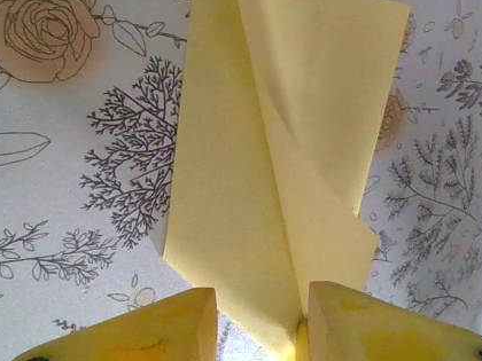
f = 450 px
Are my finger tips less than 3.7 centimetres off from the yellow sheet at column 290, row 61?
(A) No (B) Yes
A
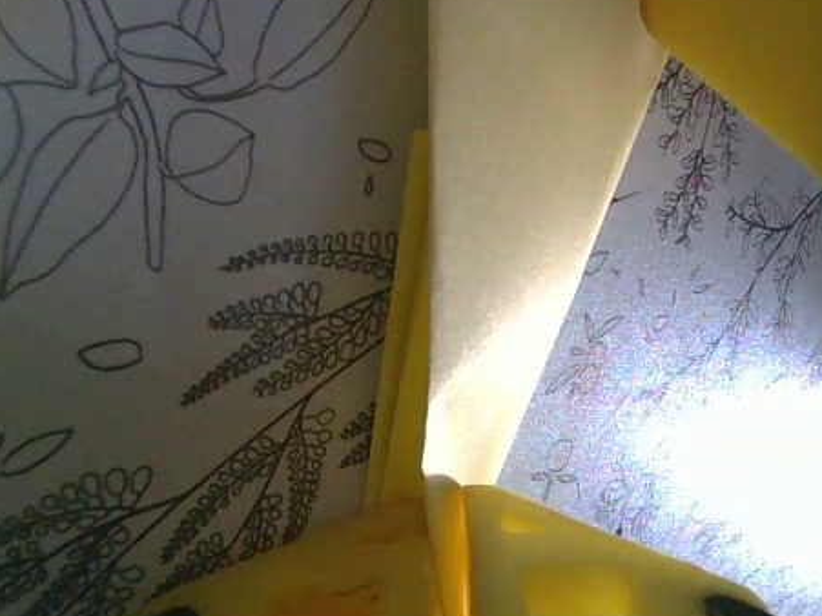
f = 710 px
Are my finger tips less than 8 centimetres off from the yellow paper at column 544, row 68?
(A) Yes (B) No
A
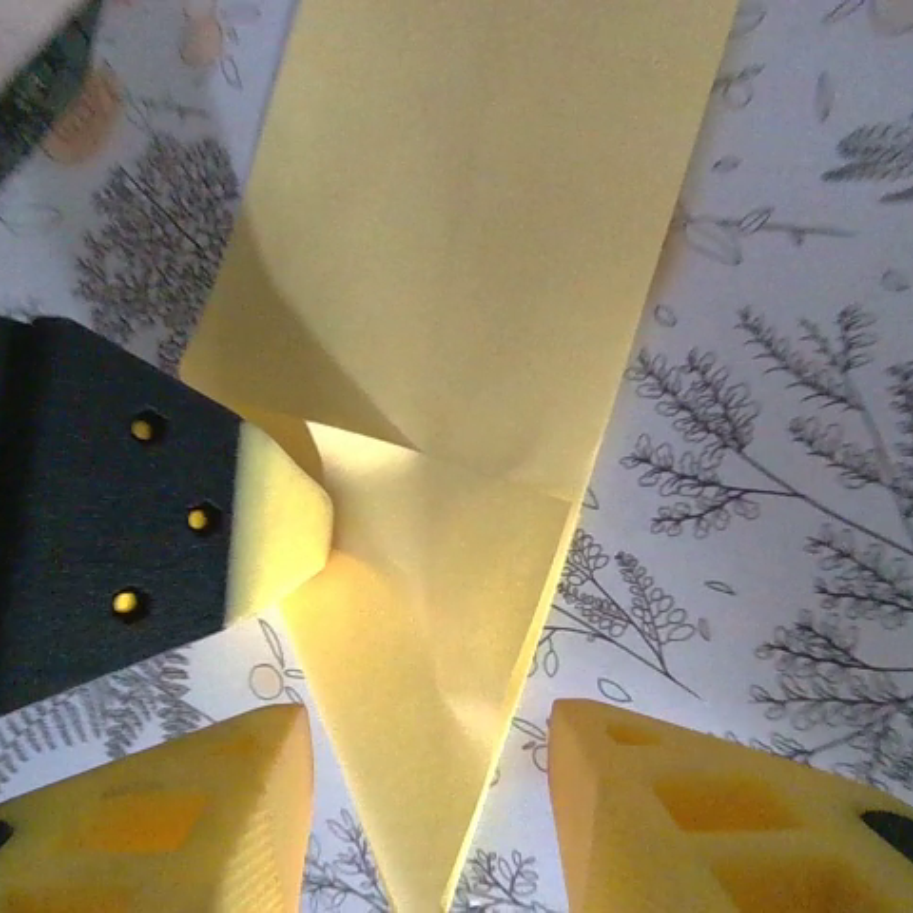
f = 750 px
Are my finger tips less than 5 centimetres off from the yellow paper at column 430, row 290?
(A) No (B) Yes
A
